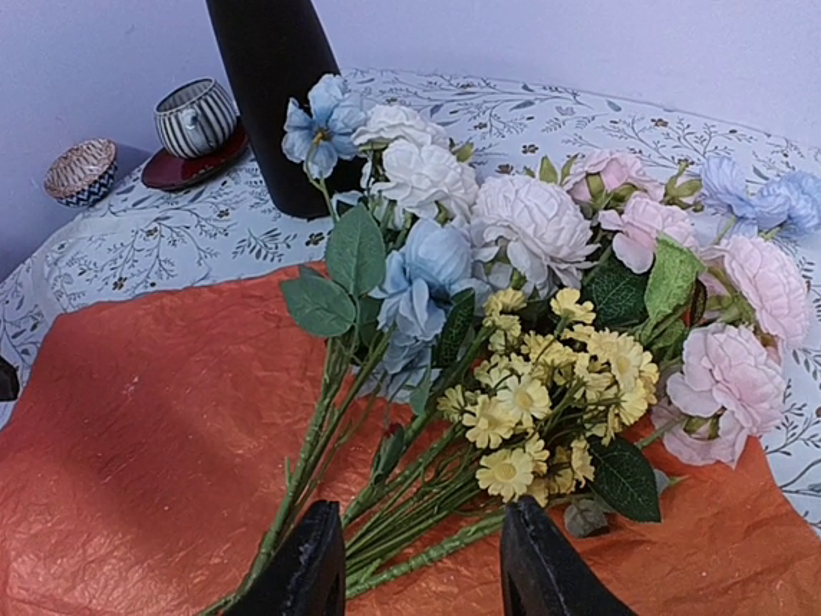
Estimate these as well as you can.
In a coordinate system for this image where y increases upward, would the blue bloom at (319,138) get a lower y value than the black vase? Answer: Yes.
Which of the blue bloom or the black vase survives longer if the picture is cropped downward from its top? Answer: The blue bloom.
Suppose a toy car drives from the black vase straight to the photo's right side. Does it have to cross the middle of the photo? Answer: Yes.
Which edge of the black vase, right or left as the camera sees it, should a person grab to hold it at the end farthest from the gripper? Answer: Left.
